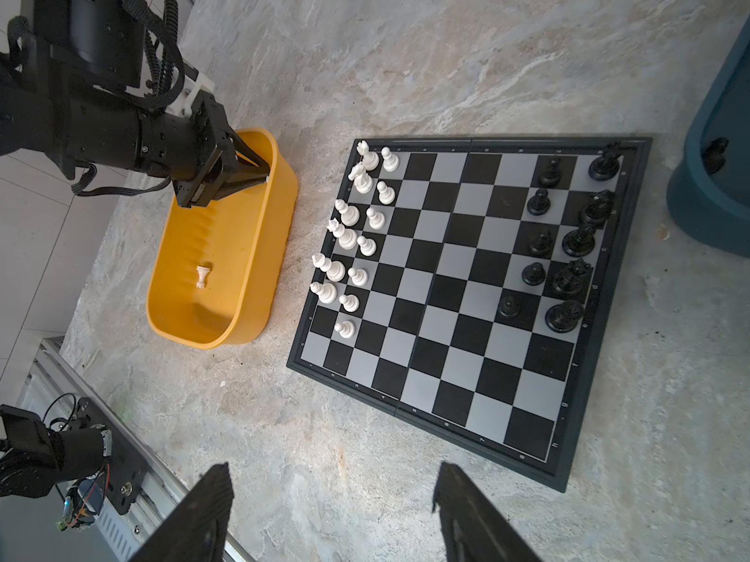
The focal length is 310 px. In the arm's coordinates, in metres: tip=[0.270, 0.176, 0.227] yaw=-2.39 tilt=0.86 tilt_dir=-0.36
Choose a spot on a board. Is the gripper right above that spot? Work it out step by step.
Board: pixel (459, 300)
Spot straight below the gripper: (436, 430)
Gap right in the picture ≈ 0.029 m
Gap up in the picture ≈ 0.099 m
Picture right, in the arm's axes = (cos(yaw), sin(yaw)) = (cos(-2.39), sin(-2.39)) = (-0.731, -0.683)
Picture up, in the arm's axes = (-sin(yaw), cos(yaw)) = (0.683, -0.731)
Move = gap right * picture right + gap up * picture up = 0.029 * (-0.731, -0.683) + 0.099 * (0.683, -0.731) = (0.046, -0.092) m
Goal = tip + move = (0.270, 0.176) + (0.046, -0.092) = (0.316, 0.084) m
Length of the move = sqrt(0.046^2 + (-0.092)^2) = 0.103 m
Lined up (within 0.02 m)? 0.103 >= 0.02, so no
